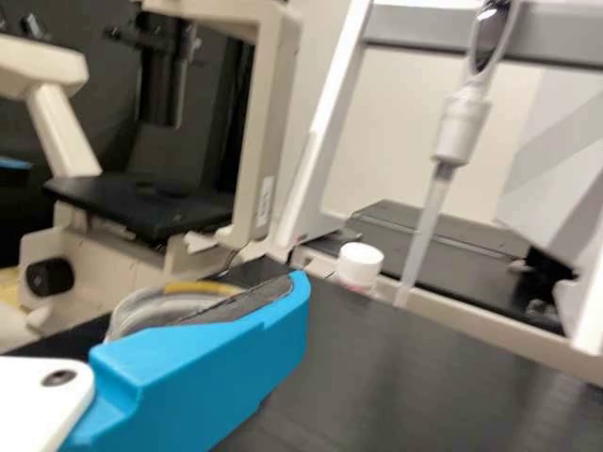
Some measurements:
From the surface at 359,261 to the surface at 205,210 it is 0.176 m.
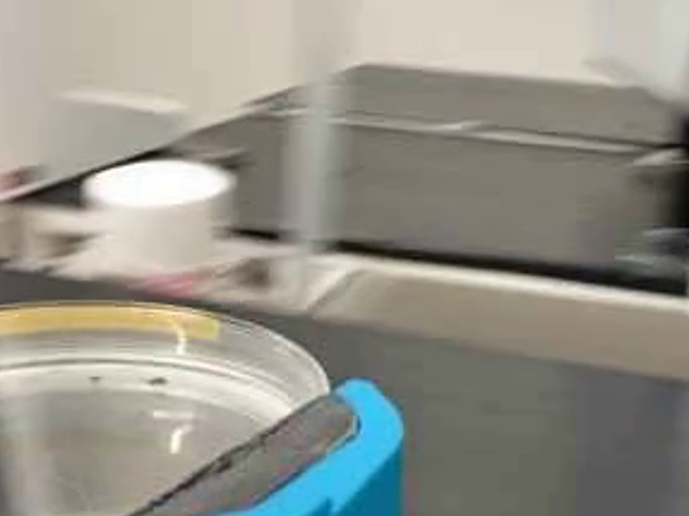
From the surface at 493,313 to the surface at 541,258 it is 0.028 m.
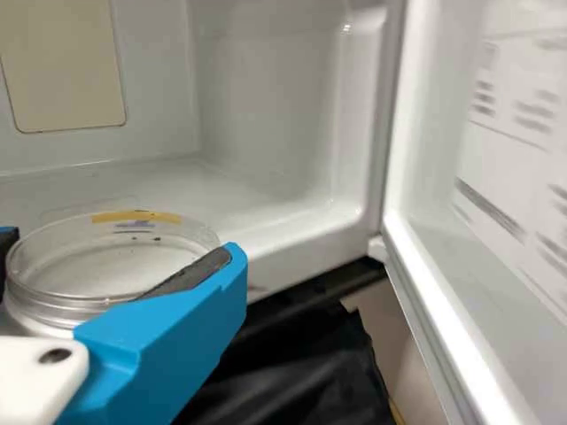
From the surface at 240,160 to the surface at 220,53 it is 0.104 m.
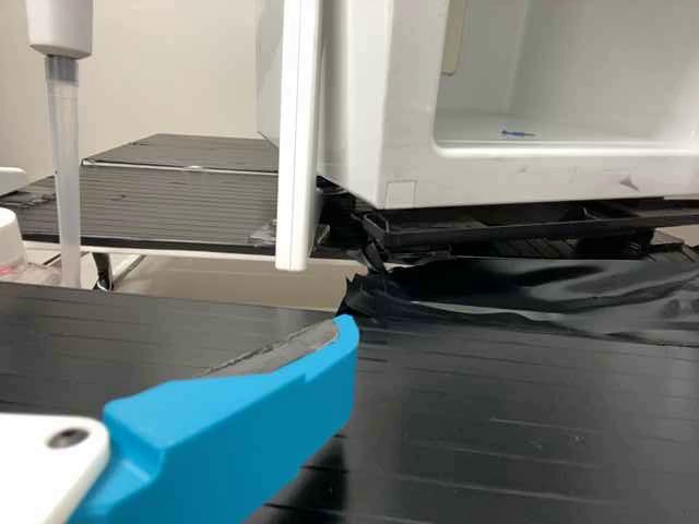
From the surface at 680,135 to the surface at 372,180 it is 0.270 m.
